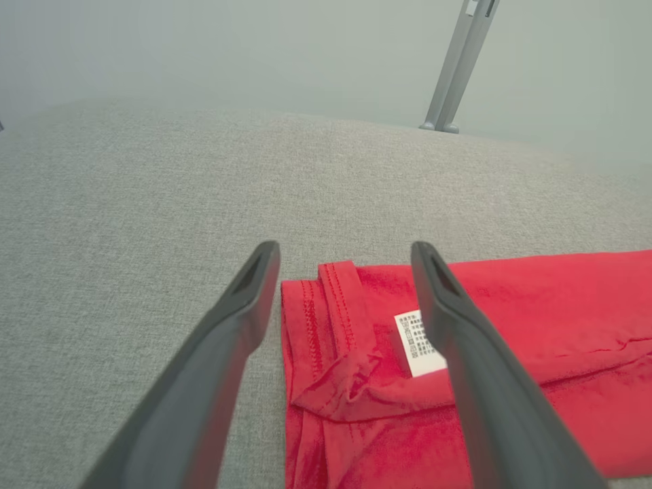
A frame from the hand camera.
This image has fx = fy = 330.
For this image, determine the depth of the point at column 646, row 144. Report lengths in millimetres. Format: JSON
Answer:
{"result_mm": 805}
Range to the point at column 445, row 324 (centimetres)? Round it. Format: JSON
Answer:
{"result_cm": 8}
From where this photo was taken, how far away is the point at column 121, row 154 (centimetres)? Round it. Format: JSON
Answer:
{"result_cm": 29}
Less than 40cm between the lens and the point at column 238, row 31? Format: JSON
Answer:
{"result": false}
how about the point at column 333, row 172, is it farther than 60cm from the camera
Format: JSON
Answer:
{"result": false}
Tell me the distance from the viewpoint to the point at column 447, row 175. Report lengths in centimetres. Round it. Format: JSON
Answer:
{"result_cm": 33}
